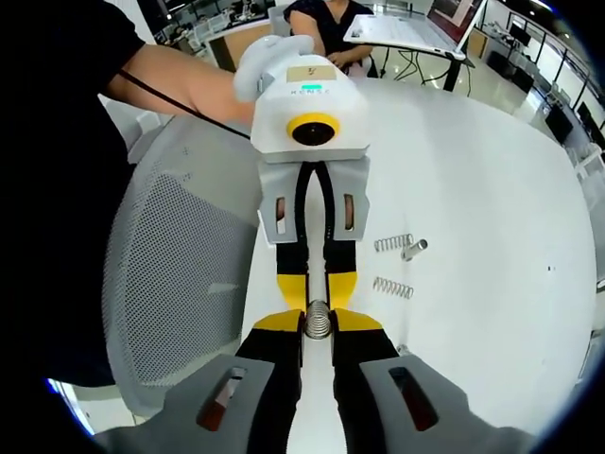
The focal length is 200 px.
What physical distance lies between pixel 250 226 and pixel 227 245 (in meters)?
0.048

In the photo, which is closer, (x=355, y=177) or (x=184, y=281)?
(x=355, y=177)

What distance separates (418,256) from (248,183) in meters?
0.269

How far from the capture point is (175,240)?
0.203 meters

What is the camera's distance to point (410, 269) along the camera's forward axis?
0.774 feet

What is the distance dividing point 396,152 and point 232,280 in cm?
33.3

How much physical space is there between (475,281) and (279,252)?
0.911ft

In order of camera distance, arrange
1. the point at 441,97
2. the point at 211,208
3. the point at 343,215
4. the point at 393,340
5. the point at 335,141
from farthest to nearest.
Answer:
the point at 441,97
the point at 211,208
the point at 393,340
the point at 343,215
the point at 335,141

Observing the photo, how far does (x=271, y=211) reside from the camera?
5.52 inches

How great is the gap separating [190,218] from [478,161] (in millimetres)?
503

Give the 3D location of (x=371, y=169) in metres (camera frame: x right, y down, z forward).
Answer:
(0.095, -0.084, 0.299)

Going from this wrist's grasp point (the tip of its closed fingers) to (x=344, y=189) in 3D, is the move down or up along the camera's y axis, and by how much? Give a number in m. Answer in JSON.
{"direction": "up", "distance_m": 0.085}

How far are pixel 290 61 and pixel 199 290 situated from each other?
266 millimetres

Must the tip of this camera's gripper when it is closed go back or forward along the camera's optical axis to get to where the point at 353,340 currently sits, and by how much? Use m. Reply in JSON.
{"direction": "back", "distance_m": 0.053}

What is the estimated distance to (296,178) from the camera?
0.459 feet

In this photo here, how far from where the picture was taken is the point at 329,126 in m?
0.091

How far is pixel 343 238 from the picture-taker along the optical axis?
13.8 centimetres

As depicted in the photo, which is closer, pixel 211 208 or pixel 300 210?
pixel 300 210

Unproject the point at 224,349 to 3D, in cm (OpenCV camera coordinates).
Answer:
(-13.0, 18.8, 23.5)

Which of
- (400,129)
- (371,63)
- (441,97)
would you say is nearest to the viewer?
(400,129)

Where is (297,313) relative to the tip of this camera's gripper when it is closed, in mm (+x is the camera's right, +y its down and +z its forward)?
(-12, -11, -21)

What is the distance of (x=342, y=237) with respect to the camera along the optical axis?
0.138 metres

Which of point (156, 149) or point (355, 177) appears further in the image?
point (156, 149)

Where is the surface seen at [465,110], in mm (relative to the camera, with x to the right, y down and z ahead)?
(397, -292, 341)

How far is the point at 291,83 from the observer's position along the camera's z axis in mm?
79

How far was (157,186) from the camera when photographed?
18.2 cm

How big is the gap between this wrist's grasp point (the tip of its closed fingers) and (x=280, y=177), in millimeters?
99
